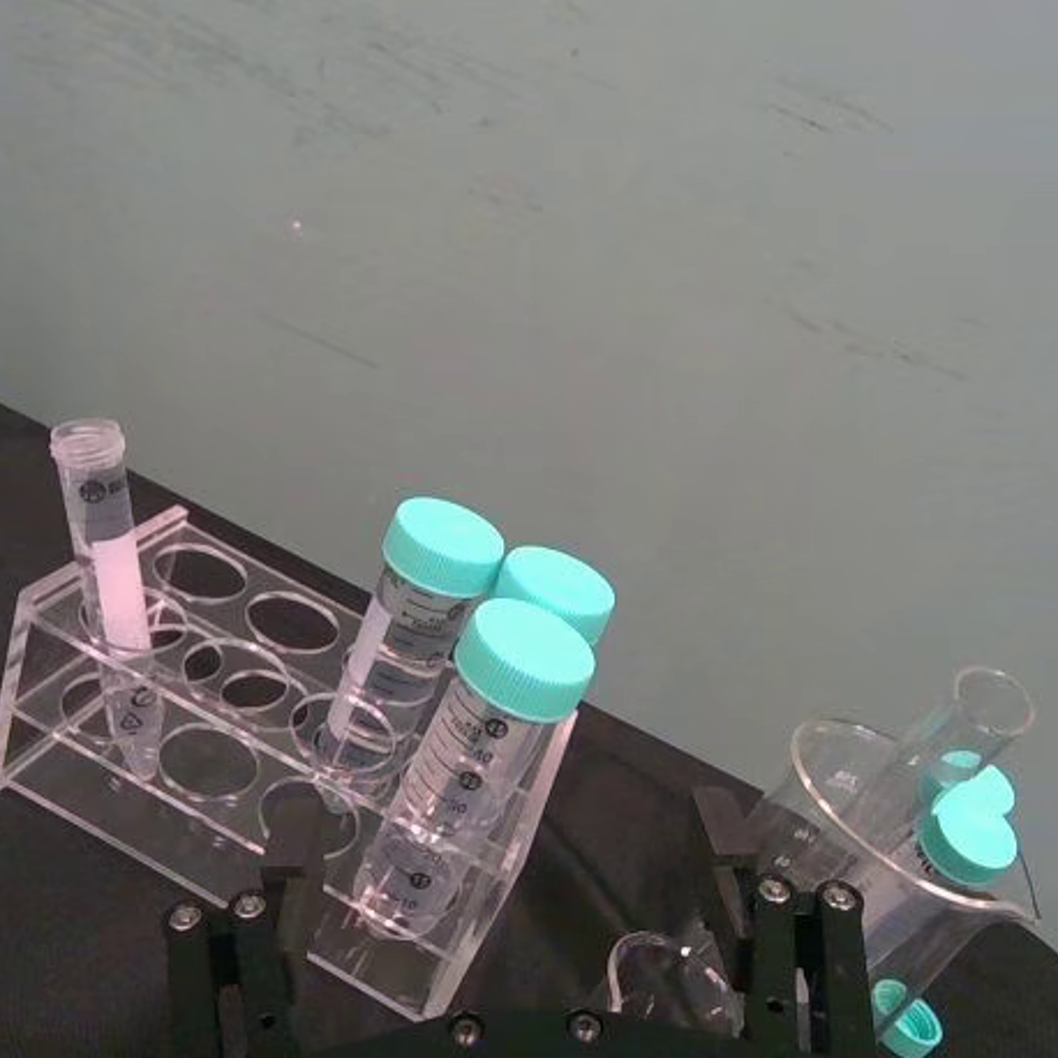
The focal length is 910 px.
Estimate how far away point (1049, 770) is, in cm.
73.0
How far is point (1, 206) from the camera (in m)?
0.828
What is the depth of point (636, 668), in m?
0.825
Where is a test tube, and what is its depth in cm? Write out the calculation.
Location: (102, 562)
Edge pixels: (84, 603), (143, 594)
Size in pixels = √((143 − 84)² + (603 − 594)²) = 60 px
True size ≈ 1.6 cm
Depth = focal length × true size ÷ size in pixels = 910 × 1.6 ÷ 60 = 24.3 cm
